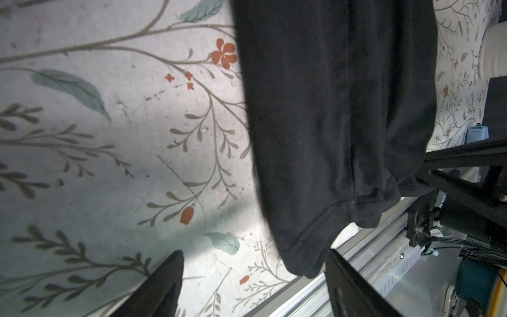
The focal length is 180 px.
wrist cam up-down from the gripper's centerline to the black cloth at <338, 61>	Up by 0.089 m.
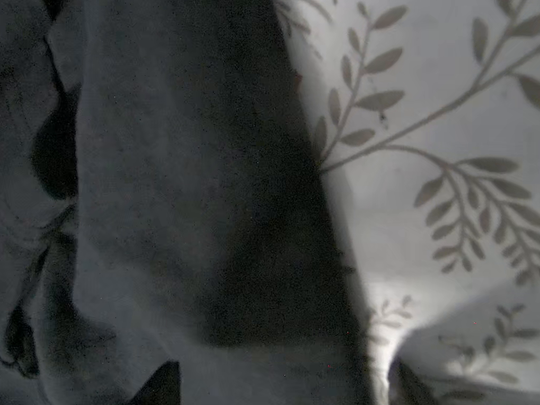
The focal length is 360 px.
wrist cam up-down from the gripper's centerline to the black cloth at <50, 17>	Up by 0.080 m.
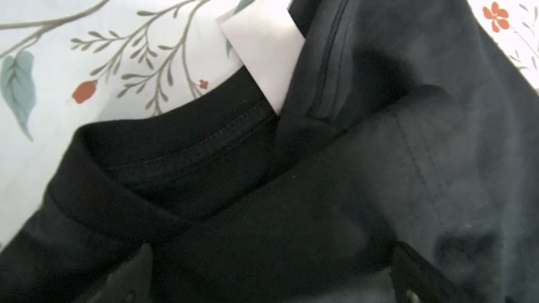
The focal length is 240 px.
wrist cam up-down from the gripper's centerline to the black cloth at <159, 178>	Up by 0.022 m.
